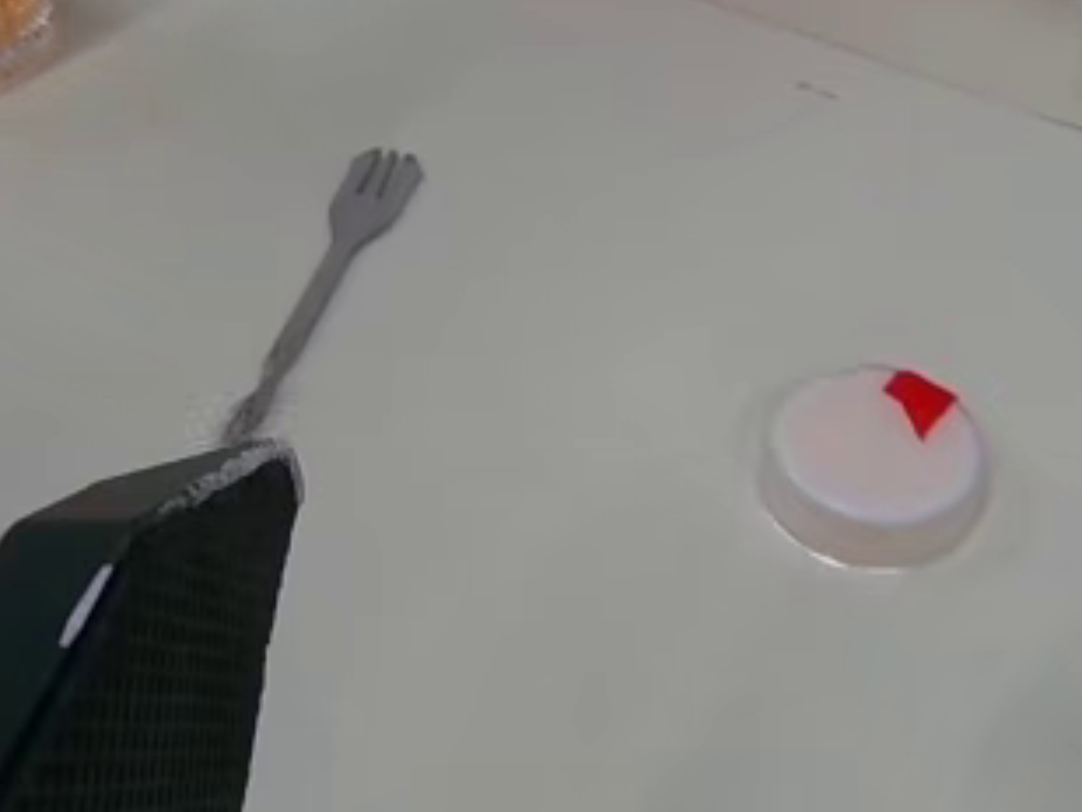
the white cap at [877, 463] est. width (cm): 3.9
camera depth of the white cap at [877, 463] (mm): 229
